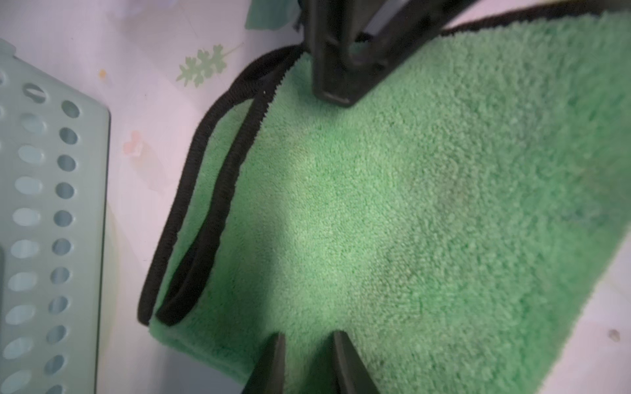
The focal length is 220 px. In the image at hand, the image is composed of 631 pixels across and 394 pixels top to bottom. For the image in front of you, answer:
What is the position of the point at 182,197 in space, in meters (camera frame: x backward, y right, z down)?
(-0.125, -0.072, -0.004)

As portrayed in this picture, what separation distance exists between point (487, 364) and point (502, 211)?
0.049 m

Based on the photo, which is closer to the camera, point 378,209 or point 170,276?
point 378,209

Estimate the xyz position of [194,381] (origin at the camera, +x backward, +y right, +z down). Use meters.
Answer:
(-0.122, -0.064, 0.091)

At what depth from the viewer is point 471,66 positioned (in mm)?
82

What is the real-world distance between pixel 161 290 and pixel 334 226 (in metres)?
0.098

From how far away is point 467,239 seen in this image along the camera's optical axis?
79 mm

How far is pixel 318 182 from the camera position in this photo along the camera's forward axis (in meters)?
0.099

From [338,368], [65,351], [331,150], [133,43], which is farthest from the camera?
[133,43]

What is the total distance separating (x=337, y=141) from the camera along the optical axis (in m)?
0.098

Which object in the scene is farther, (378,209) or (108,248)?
(108,248)

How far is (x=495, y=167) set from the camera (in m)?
0.078

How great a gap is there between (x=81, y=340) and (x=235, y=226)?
120mm

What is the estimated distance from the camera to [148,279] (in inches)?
4.80

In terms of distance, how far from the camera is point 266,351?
7.9cm

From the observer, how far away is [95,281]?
0.137 m

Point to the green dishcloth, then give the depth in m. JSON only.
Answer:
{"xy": [392, 222], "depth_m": 0.088}

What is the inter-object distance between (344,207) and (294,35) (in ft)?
0.309
